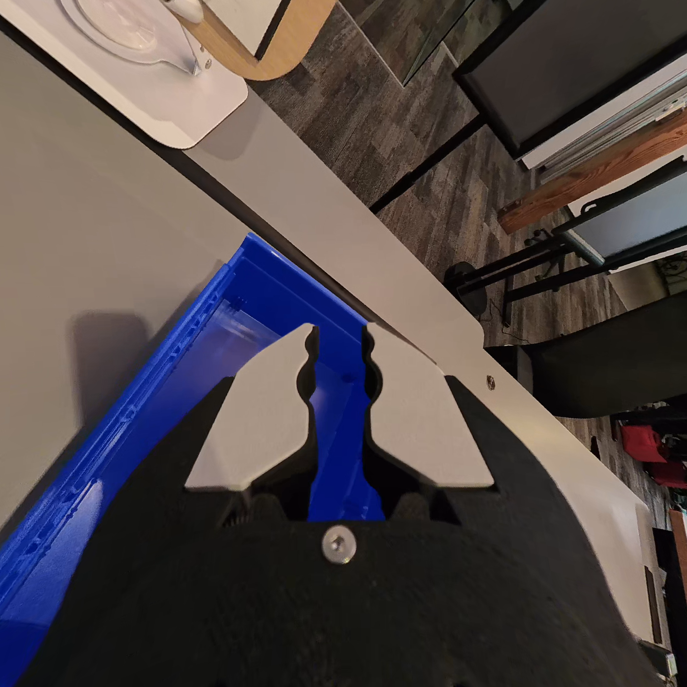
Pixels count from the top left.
nearest to cam (the grey table seen at (111, 223)|the point at (473, 274)) ... The grey table seen at (111, 223).
nearest to cam (the white tray seen at (178, 93)|the point at (42, 625)) ... The point at (42, 625).
the point at (18, 343) camera depth ... 8in.
the point at (565, 294) distance to camera ... 131in.
true distance the grey table seen at (111, 223) to the white tray seen at (178, 93) ... 7in.
direct distance the point at (473, 274)–the point at (684, 529) ... 49in.
camera-to-point at (449, 472) distance ... 3in.
